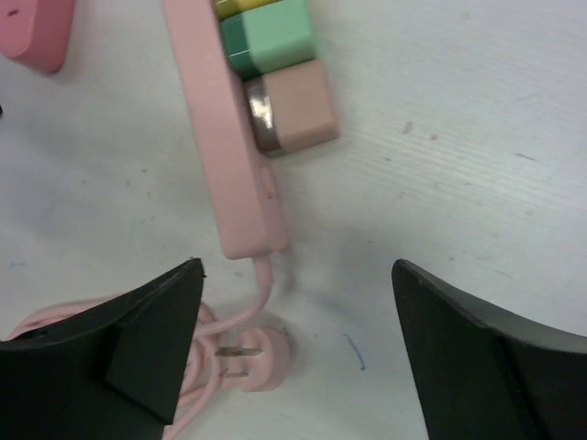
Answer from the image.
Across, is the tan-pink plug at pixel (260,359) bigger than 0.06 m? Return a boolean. False
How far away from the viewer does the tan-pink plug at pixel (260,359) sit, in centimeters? 20.7 cm
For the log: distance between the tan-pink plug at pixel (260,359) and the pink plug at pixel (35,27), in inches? 9.7 in
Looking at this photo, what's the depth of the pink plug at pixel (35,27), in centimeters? 22.2 cm
